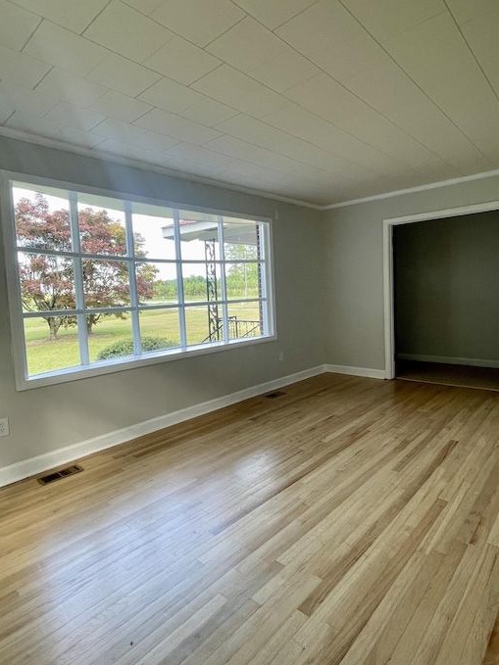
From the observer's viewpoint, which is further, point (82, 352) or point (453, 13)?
point (82, 352)

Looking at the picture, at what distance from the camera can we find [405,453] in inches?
117

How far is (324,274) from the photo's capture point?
5901 millimetres

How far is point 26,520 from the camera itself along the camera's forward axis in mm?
2255

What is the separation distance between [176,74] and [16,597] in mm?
2755

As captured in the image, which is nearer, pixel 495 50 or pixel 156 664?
pixel 156 664

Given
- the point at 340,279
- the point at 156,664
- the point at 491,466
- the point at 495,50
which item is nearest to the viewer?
the point at 156,664

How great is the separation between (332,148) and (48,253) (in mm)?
2601

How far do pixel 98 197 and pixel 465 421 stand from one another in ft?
13.1

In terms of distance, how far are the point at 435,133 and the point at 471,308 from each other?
3741mm

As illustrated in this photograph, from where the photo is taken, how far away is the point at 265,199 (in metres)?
4.82

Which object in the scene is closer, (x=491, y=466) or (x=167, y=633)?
(x=167, y=633)

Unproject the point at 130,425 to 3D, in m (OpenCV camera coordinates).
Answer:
(-1.12, 0.87, 3.48)

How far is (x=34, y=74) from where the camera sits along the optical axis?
6.49ft

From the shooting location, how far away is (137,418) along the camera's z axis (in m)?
3.53

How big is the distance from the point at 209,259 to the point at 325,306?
7.86 ft

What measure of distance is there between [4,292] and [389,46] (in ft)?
9.53

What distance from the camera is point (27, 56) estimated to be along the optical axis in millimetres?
1814

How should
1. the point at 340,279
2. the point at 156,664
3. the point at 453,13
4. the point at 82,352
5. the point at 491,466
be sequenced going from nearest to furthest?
the point at 156,664
the point at 453,13
the point at 491,466
the point at 82,352
the point at 340,279

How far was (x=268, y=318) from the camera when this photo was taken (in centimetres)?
501

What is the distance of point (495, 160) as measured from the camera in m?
3.90

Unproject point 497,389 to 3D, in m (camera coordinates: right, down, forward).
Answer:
(3.05, 0.69, 4.65)

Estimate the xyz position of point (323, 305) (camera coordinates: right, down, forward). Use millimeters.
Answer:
(1171, -447, 5946)
